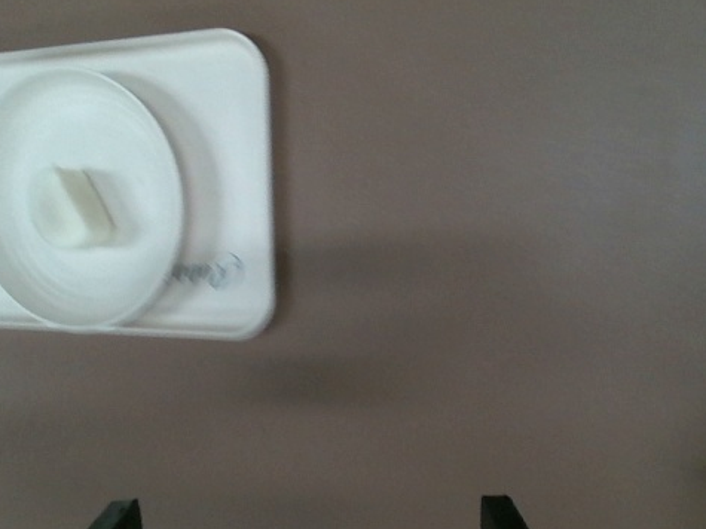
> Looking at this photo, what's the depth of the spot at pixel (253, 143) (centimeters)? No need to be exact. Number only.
41
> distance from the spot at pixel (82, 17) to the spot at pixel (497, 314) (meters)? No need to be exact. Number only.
0.38
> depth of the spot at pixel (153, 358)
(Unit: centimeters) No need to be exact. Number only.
46
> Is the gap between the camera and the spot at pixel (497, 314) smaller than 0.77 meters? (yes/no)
Yes.
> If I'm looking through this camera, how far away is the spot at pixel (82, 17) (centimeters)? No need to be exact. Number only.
45
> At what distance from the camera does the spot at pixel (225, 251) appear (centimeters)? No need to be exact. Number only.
43
